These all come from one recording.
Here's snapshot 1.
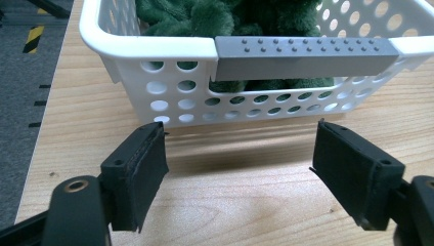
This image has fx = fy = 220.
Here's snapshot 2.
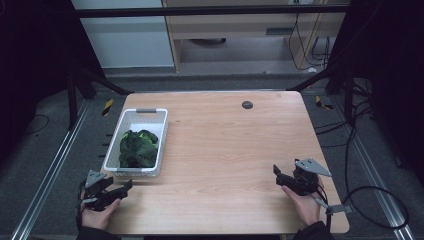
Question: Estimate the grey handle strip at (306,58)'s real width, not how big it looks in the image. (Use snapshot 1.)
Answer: 1.6 centimeters.

